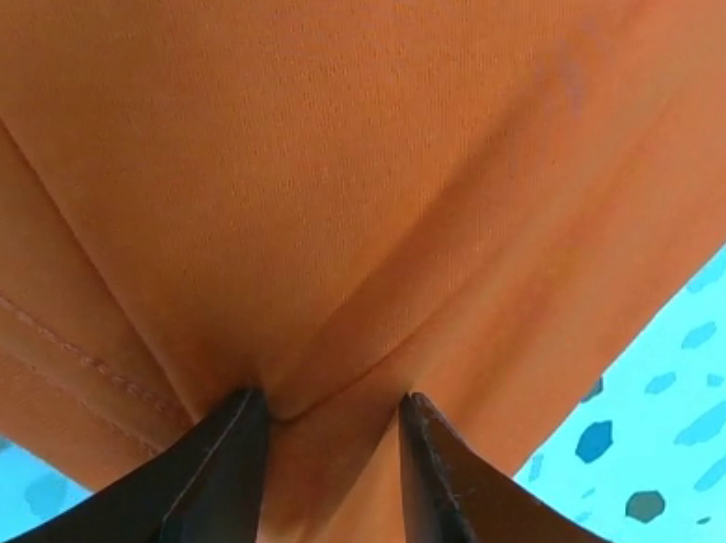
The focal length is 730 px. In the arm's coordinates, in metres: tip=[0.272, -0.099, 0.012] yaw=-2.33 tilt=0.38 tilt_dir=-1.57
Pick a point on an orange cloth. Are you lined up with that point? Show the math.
Orange cloth: at (376, 75)
Spot straight below the gripper: (327, 397)
Gap right in the picture ≈ 0.012 m
Gap up in the picture ≈ 0.065 m
Picture right, in the arm's axes = (cos(yaw), sin(yaw)) = (cos(-2.33), sin(-2.33)) = (-0.688, -0.725)
Picture up, in the arm's axes = (-sin(yaw), cos(yaw)) = (0.725, -0.688)
Move = gap right × picture right + gap up × picture up = 0.012 × (-0.688, -0.725) + 0.065 × (0.725, -0.688) = (0.039, -0.053) m
Goal = tip + move = (0.272, -0.099) + (0.039, -0.053) = (0.311, -0.152) m
Length of the move = √(0.039² + (-0.053)²) = 0.066 m
Lined up (within 0.02 m)? 0.066 ≥ 0.02, so no
